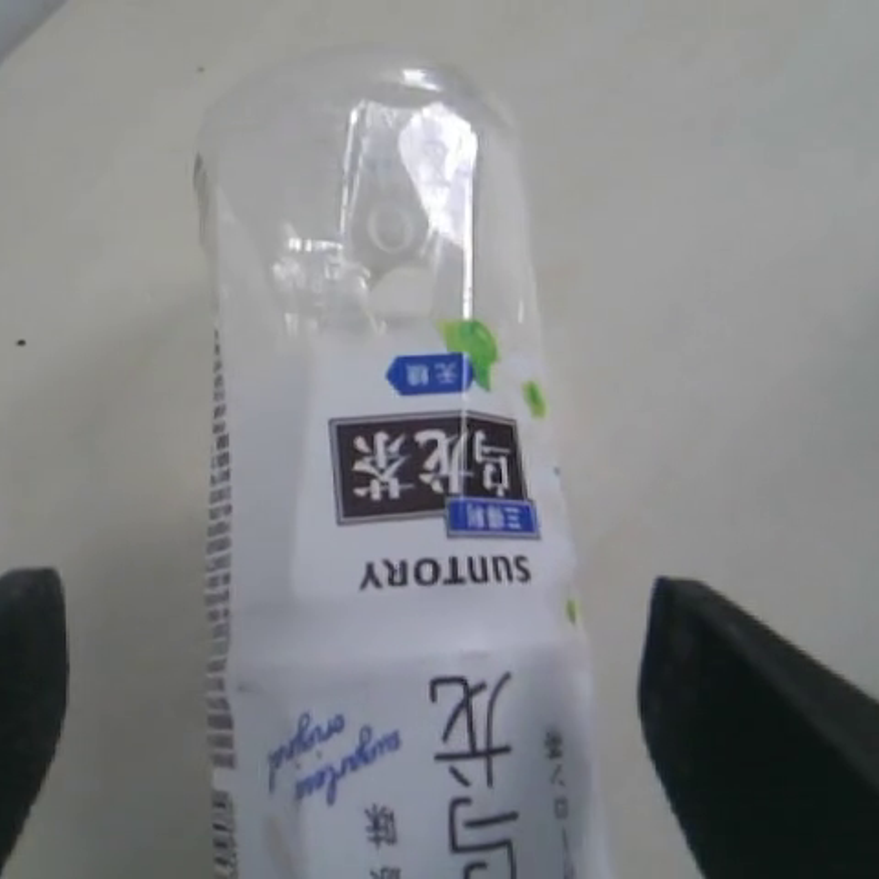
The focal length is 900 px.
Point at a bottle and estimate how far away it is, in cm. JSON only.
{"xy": [401, 672], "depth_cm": 12.7}
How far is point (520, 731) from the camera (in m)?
0.128
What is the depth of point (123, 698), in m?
0.193
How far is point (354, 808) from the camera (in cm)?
12.5
